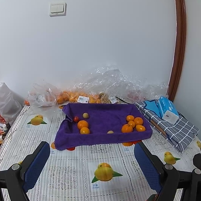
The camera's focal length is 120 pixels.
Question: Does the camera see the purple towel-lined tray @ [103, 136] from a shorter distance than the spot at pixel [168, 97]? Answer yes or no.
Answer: Yes.

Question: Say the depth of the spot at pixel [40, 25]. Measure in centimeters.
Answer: 47.0 centimeters.

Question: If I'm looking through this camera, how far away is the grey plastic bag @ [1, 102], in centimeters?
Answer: 44.8 centimeters.

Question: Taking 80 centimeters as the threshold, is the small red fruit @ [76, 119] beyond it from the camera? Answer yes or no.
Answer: No.

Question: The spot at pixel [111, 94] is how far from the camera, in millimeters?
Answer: 633 millimeters.

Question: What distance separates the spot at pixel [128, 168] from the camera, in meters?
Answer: 0.290 meters.

